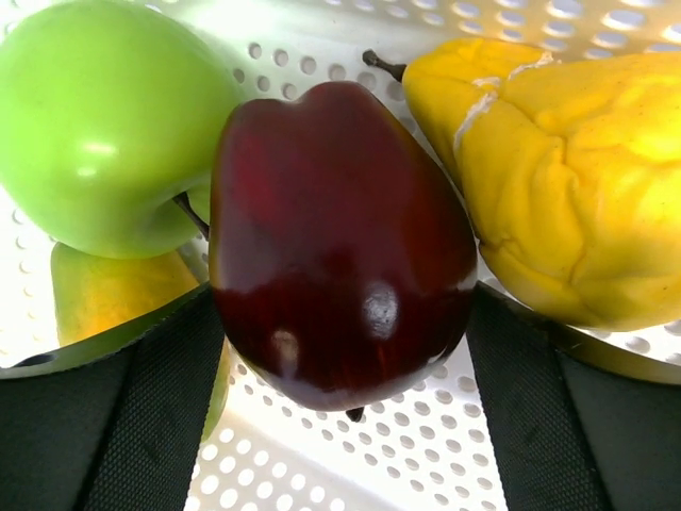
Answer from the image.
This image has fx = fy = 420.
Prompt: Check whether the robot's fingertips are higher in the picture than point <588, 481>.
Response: yes

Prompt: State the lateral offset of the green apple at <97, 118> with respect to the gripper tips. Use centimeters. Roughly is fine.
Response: 6 to the left

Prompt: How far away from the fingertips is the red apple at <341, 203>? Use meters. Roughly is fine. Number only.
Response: 0.06

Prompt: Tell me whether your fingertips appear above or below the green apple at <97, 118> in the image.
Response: below

